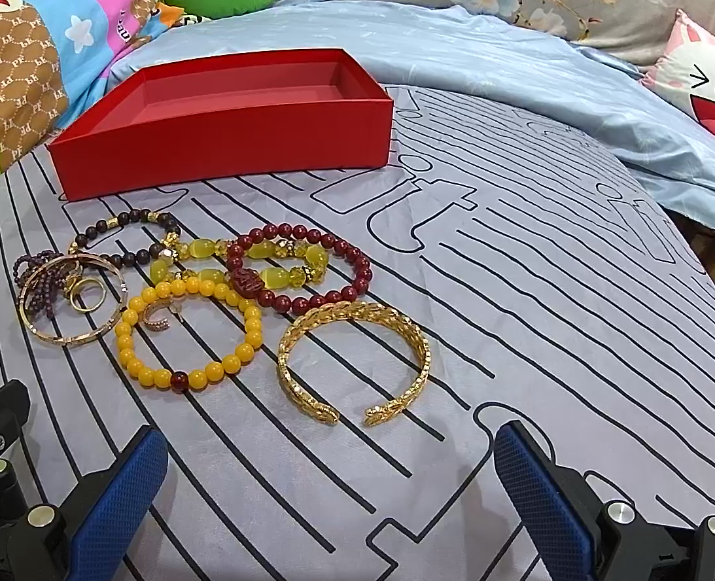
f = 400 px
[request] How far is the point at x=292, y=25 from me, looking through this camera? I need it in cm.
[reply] Approximately 66.6 centimeters.
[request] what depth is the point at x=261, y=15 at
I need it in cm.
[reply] It's about 83.8 centimeters away.
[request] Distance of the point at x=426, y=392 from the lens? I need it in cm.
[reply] Roughly 15.1 centimeters from the viewpoint.
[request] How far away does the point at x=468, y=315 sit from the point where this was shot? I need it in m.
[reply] Somewhere near 0.181 meters.
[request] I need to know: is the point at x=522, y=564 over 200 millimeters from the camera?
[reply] no
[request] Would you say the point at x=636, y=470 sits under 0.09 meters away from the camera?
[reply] no
